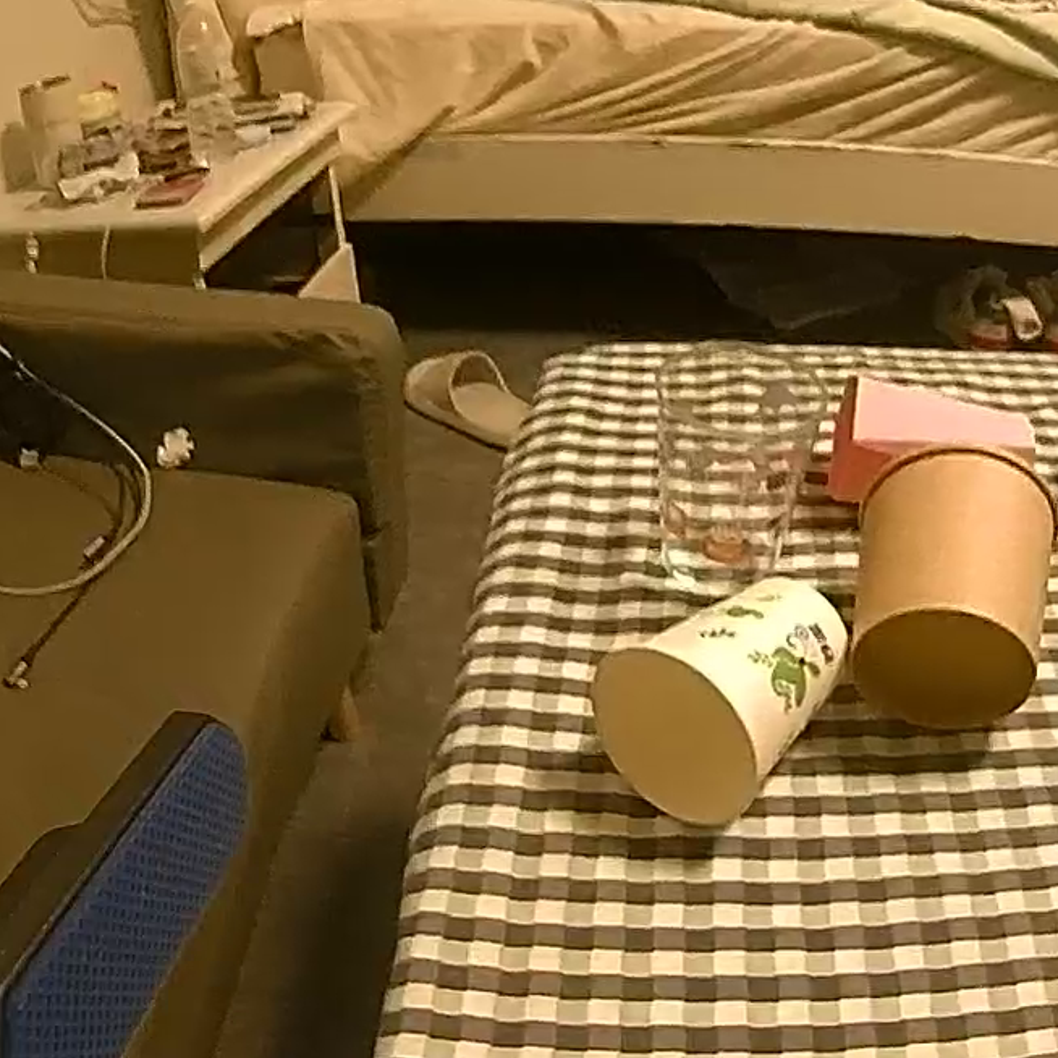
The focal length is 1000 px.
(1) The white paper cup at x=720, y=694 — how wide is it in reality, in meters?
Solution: approx. 0.059 meters
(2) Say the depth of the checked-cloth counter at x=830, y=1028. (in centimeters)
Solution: approx. 27.4 centimeters
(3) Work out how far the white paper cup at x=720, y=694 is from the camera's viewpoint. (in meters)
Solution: approx. 0.317 meters
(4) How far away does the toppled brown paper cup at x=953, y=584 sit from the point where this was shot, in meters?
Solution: approx. 0.349 meters
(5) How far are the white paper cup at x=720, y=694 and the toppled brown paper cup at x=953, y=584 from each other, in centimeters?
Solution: approx. 9.7 centimeters
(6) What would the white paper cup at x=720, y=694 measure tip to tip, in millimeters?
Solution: approx. 100 millimeters
